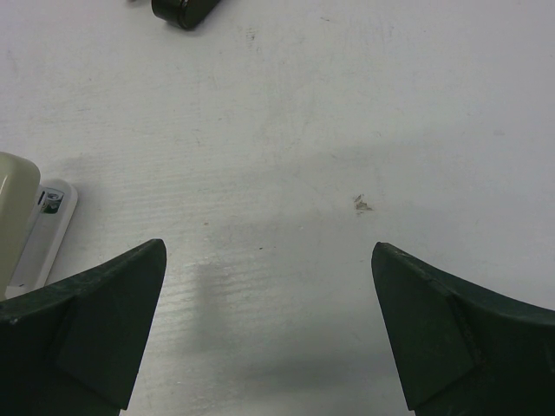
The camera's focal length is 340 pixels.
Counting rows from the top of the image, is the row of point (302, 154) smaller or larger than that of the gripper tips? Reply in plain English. The row number is smaller for point (302, 154).
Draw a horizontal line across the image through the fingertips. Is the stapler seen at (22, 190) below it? No.
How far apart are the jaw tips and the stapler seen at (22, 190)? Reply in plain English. Something like 12.0 centimeters.
